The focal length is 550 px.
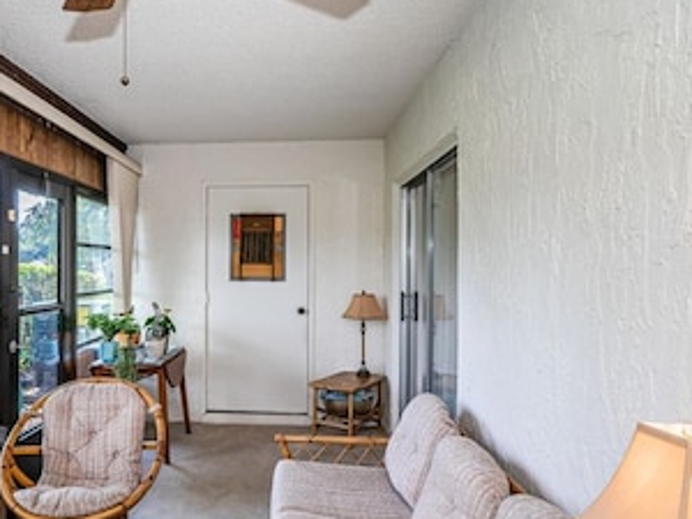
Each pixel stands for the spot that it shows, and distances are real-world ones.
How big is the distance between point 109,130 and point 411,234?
248 cm

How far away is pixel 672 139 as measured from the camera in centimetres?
127

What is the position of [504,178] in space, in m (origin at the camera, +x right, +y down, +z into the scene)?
(0.53, -0.29, 2.18)

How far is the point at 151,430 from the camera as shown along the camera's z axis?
3.93 m

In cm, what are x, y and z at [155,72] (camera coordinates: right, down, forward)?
(-108, -104, 296)

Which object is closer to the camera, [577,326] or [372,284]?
[577,326]

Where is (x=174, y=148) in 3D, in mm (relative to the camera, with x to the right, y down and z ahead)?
(-1560, -989, 4758)

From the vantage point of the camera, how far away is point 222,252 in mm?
4799

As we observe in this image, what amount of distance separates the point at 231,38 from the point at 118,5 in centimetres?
57

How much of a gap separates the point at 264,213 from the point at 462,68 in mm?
2538

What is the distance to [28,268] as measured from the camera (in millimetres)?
3076

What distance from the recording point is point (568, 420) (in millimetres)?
1686

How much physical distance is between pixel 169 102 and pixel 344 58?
4.18 feet

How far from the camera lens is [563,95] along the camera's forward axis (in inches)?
68.0

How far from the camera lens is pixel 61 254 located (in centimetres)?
355

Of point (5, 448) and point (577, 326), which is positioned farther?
point (5, 448)

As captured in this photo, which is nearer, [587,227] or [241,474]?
[587,227]

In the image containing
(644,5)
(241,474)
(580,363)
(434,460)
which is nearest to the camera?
(644,5)

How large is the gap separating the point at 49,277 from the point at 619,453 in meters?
3.26

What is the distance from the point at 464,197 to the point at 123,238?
283cm

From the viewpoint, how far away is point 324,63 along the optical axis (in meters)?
2.99

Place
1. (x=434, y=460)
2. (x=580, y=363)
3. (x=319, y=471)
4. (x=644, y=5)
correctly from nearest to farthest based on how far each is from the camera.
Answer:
(x=644, y=5) < (x=580, y=363) < (x=434, y=460) < (x=319, y=471)

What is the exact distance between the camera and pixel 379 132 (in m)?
4.66
